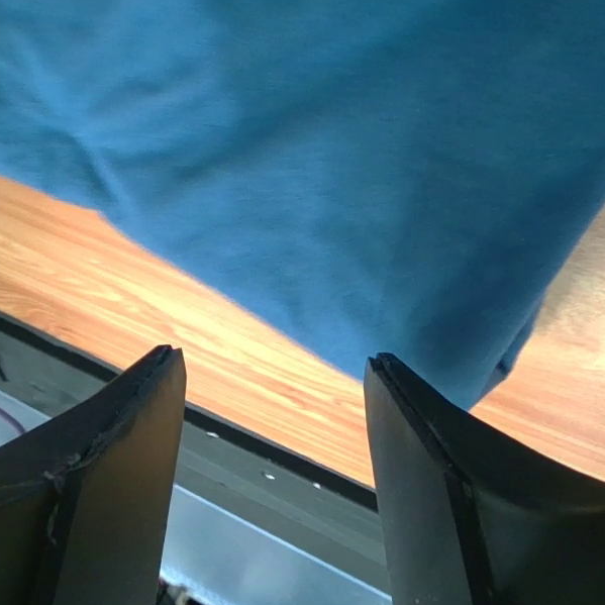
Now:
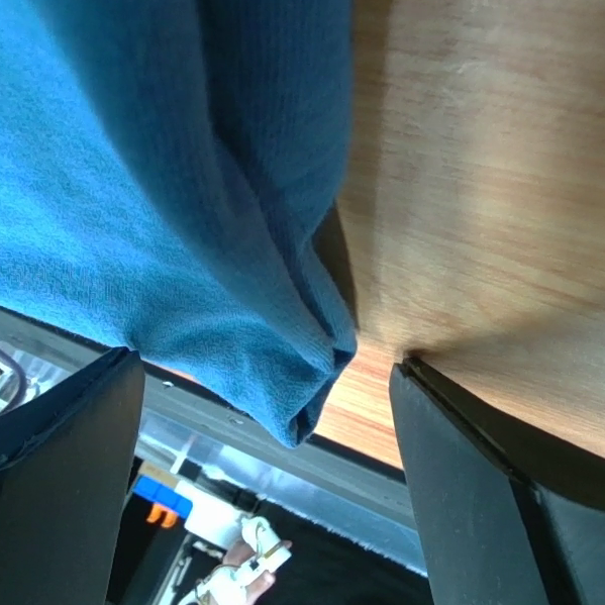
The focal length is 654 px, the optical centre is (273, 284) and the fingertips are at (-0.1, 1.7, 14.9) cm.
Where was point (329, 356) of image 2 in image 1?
[494, 361]
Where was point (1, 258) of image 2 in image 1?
[237, 259]
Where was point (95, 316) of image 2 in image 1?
[295, 321]
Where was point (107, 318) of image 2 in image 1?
[305, 325]
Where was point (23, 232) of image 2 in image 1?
[276, 237]
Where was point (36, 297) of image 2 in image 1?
[249, 297]
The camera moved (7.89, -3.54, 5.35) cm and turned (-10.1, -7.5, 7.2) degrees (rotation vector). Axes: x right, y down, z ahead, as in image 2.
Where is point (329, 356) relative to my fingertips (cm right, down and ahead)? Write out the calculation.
Match in image 1: (494, 361)
Lens distortion: small
Without the rotation = (494, 361) rotated by (10.1, 7.5, -7.2) degrees = (595, 211)
Shift in x = 595 - 329 = 266 px
Pixels from centre = 595 - 273 = 322 px
Depth = (focal length × move right - pixels from centre × move ahead) / shift = (654 × 7.89 - 322 × 5.35) / 266 = (5160.06 - 1722.7) / 266 = 3437.36 / 266 = 12.9 cm
Right of the camera = (x - centre x) × depth / focal length = (329 - 273) × 12.9 / 654 = 1.1 cm
Down from the camera = (y - centre y) × depth / focal length = (356 - 284) × 12.9 / 654 = 1.4 cm
From the fingertips = (right, down, depth) - fingertips = (1.1, 1.4, 12.9) - (-0.1, 1.7, 14.9) = (1.2, -0.3, -2.0) cm
Between the fingers? maybe
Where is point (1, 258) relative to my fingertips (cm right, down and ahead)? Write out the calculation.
Match in image 1: (237, 259)
Lens distortion: small
Without the rotation = (237, 259) rotated by (10.1, 7.5, -7.2) degrees = (313, 141)
Shift in x = 313 - 1 = 312 px
Pixels from centre = 313 - 273 = 40 px
Depth = (focal length × move right - pixels from centre × move ahead) / shift = (654 × 7.89 - 40 × 5.35) / 312 = (5160.06 - 214) / 312 = 4946.06 / 312 = 15.9 cm
Right of the camera = (x - centre x) × depth / focal length = (1 - 273) × 15.9 / 654 = -6.6 cm
Down from the camera = (y - centre y) × depth / focal length = (258 - 284) × 15.9 / 654 = -0.6 cm
From the fingertips = (right, down, depth) - fingertips = (-6.6, -0.6, 15.9) - (-0.1, 1.7, 14.9) = (-6.5, -2.3, 1.0) cm
Between the fingers? no
